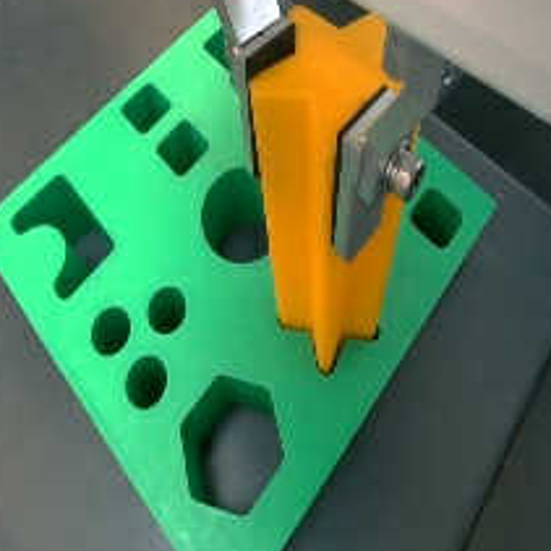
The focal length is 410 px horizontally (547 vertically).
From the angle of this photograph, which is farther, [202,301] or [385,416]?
[385,416]

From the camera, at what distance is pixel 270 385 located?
0.692 feet

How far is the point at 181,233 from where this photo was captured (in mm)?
244

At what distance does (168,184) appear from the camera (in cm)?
25.7

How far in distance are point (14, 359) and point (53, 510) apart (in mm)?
82

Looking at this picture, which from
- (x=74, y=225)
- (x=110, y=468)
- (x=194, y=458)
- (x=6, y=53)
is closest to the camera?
(x=194, y=458)

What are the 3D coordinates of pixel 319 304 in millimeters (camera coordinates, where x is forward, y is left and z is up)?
(176, -19, -9)

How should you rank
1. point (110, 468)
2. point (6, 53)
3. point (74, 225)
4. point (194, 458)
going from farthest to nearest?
point (6, 53) → point (74, 225) → point (110, 468) → point (194, 458)

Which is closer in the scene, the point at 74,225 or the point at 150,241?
the point at 150,241

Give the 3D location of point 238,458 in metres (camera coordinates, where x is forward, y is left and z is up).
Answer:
(0.245, 0.022, -0.082)

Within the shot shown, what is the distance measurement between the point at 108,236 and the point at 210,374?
96 millimetres

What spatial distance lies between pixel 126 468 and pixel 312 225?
0.129 meters

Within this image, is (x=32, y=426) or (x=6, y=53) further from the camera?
(x=6, y=53)

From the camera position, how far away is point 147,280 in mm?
234

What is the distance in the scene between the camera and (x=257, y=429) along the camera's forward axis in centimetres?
25.0

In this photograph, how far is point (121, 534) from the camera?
0.773ft

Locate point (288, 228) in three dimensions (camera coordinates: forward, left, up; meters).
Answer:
(0.160, -0.005, 0.014)

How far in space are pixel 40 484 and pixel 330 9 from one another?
0.336 m

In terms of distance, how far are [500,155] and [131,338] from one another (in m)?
0.281

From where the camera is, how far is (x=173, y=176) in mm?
258

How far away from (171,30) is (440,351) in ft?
1.022

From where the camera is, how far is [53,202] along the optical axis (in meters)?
0.270

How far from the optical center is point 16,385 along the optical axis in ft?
0.878
